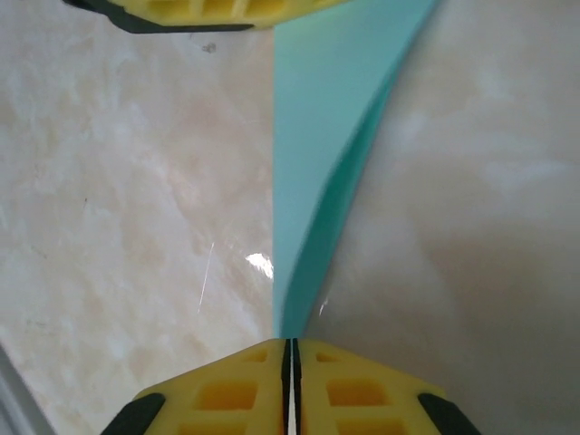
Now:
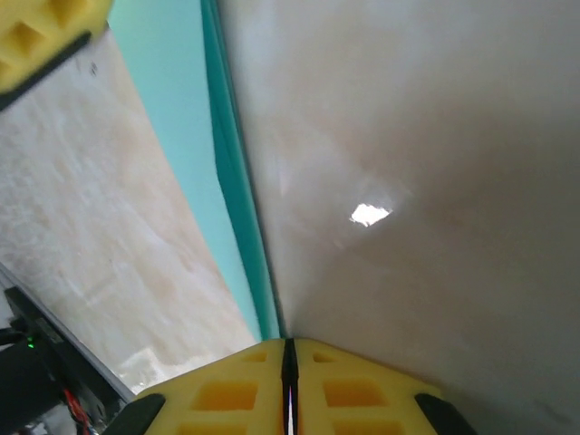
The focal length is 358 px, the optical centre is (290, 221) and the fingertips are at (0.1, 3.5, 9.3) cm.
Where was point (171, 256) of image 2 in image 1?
[182, 233]
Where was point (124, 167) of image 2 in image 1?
[181, 135]
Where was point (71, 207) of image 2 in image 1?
[66, 128]
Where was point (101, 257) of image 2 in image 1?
[72, 191]
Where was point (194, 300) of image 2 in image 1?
[180, 280]
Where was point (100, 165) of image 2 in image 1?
[147, 117]
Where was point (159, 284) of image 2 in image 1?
[143, 249]
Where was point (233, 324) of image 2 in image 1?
[217, 314]
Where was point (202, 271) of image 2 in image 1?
[214, 260]
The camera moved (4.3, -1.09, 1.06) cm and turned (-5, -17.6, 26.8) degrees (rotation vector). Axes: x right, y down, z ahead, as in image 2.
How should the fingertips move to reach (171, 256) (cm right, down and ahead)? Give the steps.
In image 1: (182, 233)
Lens distortion: small
Corrected for the turn = (182, 233) rotated by (5, 17.6, -26.8) degrees = (301, 223)
Shift in x = 301 - 171 = 130 px
Pixels from centre = 301 - 290 = 11 px
Depth = (focal length * move right - pixels from centre * move ahead) / shift = (358 * 4.3 - 11 * 1.06) / 130 = (1539.4 - 11.66) / 130 = 1527.74 / 130 = 11.8 cm
Right of the camera = (x - centre x) * depth / focal length = (171 - 290) * 11.8 / 358 = -3.9 cm
Down from the camera = (y - centre y) * depth / focal length = (256 - 221) * 11.8 / 358 = 1.2 cm
From the fingertips = (right, down, depth) - fingertips = (-3.9, 1.2, 11.8) - (0.1, 3.5, 9.3) = (-4.0, -2.3, 2.5) cm
Is that point where the fingertips would close? no
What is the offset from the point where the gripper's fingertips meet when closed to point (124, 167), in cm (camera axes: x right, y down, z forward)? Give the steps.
In image 1: (181, 135)
Lens distortion: small
Corrected for the turn = (181, 135) rotated by (5, 17.6, -26.8) degrees = (257, 140)
Shift in x = 257 - 124 = 133 px
Pixels from centre = 257 - 290 = -33 px
Depth = (focal length * move right - pixels from centre * move ahead) / shift = (358 * 4.3 - (-33) * 1.06) / 133 = (1539.4 - (-34.98)) / 133 = 1574.38 / 133 = 11.8 cm
Right of the camera = (x - centre x) * depth / focal length = (124 - 290) * 11.8 / 358 = -5.5 cm
Down from the camera = (y - centre y) * depth / focal length = (167 - 221) * 11.8 / 358 = -1.8 cm
From the fingertips = (right, down, depth) - fingertips = (-5.5, -1.8, 11.8) - (0.1, 3.5, 9.3) = (-5.6, -5.3, 2.5) cm
Is that point where the fingertips would close? no
